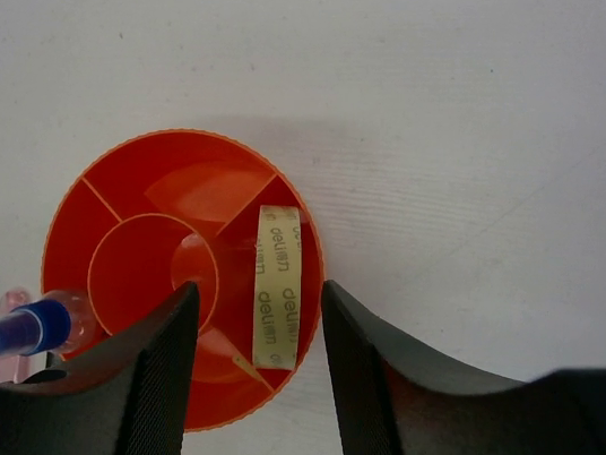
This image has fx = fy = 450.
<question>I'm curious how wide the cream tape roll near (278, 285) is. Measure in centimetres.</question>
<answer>1.8</answer>
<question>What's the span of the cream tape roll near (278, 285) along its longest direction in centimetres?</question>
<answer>7.2</answer>
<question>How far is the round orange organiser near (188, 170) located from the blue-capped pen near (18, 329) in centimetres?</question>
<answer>14.4</answer>
